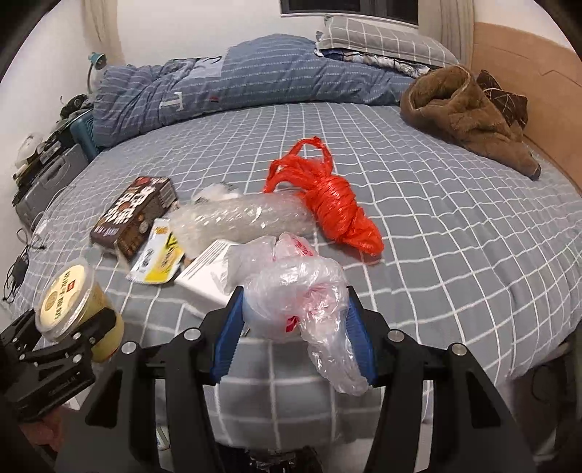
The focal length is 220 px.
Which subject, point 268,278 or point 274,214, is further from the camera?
point 274,214

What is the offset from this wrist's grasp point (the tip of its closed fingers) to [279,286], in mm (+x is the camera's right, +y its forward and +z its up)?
(-9, -33, 15)

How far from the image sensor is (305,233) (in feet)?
0.90

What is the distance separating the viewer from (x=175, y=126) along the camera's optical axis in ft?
2.47

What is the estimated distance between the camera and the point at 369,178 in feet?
1.15

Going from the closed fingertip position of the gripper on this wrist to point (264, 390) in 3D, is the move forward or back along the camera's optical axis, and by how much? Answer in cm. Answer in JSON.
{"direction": "forward", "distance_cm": 2.4}

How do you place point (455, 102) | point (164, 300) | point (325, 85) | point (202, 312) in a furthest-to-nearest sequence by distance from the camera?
point (325, 85) > point (455, 102) > point (164, 300) > point (202, 312)

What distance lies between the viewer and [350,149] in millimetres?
436

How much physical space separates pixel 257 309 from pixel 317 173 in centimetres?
20.0

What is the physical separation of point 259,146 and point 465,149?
0.54 meters

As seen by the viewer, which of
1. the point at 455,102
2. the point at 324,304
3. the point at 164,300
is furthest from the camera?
the point at 455,102

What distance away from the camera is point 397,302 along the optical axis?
0.660 ft

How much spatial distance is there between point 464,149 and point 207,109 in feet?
3.00

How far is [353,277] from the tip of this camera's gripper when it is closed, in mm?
110

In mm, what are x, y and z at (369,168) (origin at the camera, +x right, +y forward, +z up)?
(130, 373, 124)

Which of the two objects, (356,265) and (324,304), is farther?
(356,265)

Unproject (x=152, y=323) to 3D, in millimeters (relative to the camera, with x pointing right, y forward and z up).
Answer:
(-158, 197, -95)

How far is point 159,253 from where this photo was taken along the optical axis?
10.71 inches

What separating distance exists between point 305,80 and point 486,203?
72.1 cm

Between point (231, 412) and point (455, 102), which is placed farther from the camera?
point (455, 102)

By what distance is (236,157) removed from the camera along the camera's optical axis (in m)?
0.45

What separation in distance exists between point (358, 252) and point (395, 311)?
80 mm

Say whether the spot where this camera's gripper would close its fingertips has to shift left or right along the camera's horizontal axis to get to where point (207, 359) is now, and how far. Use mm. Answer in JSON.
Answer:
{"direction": "left", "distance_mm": 31}

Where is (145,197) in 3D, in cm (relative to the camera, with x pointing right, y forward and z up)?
(-23.5, 28.8, 6.2)

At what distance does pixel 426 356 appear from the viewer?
64 millimetres

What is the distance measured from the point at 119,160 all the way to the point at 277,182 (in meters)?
0.74

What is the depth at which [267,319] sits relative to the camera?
98mm
